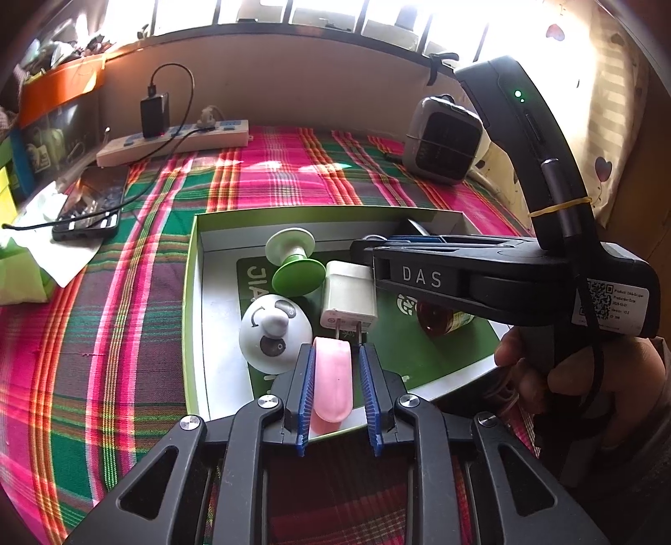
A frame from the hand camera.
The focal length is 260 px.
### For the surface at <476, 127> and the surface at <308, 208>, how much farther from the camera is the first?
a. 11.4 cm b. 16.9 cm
a

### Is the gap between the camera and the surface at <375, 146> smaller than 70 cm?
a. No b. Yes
b

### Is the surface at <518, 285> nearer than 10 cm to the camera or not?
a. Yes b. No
a

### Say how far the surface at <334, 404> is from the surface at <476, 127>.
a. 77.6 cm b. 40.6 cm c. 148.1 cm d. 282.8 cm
b

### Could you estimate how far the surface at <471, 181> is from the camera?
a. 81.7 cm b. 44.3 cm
b

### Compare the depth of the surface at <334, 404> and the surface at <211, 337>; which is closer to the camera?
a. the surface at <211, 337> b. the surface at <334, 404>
b

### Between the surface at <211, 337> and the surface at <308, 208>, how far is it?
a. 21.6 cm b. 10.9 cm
b

